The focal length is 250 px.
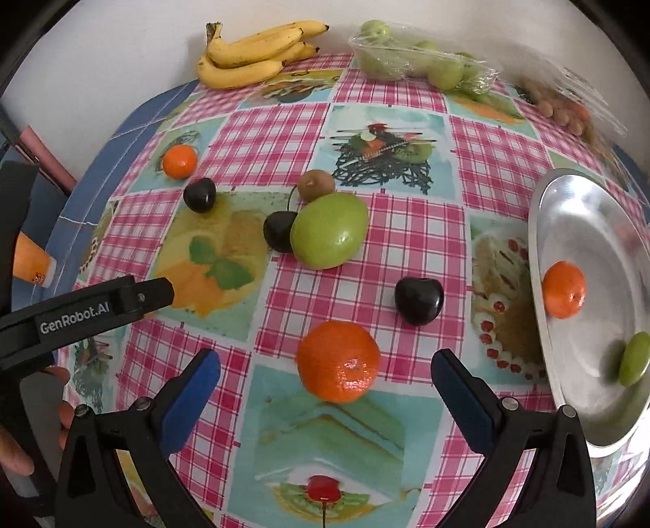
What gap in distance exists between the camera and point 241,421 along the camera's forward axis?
13.1 cm

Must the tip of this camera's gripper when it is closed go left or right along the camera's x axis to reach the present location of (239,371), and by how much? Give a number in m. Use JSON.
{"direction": "left", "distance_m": 0.054}

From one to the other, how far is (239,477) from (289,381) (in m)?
0.08

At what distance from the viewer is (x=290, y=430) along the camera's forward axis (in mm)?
126

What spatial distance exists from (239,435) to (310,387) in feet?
0.23

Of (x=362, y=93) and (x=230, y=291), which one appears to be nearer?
(x=230, y=291)

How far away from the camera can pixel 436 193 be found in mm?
167

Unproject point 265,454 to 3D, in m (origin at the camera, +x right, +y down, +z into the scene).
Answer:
(-0.036, 0.107, 0.122)

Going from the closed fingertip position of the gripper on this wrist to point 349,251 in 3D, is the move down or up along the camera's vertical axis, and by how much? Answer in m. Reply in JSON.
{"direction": "up", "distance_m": 0.052}

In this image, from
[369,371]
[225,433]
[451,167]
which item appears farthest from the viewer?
[451,167]

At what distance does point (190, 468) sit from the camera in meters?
0.12

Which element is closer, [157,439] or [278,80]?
[157,439]

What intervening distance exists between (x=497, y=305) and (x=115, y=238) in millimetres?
372

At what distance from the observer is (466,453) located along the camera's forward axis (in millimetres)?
104

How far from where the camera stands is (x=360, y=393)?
0.11 metres

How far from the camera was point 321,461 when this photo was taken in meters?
0.12

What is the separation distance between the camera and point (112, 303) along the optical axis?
3.44 inches

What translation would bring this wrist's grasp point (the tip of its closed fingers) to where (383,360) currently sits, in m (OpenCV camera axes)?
(0.033, 0.010, 0.006)

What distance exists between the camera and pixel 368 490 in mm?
105

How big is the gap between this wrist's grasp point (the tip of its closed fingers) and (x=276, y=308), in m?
0.04

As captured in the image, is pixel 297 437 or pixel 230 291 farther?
pixel 230 291

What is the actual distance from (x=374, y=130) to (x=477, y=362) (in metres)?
0.21

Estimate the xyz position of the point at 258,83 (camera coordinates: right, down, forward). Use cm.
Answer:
(-9.8, -29.5, 28.2)

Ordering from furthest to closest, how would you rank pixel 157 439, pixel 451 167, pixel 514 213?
1. pixel 451 167
2. pixel 514 213
3. pixel 157 439

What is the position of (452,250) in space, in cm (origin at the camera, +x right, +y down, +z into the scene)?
(8.7, -1.9, 15.1)

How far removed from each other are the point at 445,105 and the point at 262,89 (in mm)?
242

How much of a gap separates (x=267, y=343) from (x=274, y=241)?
0.213 ft
